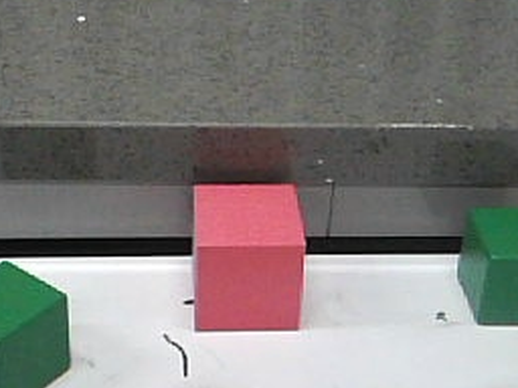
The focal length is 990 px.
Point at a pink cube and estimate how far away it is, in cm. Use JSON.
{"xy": [249, 239], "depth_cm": 53.2}
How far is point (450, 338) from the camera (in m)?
0.557
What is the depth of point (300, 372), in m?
0.530
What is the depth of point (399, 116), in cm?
58.7
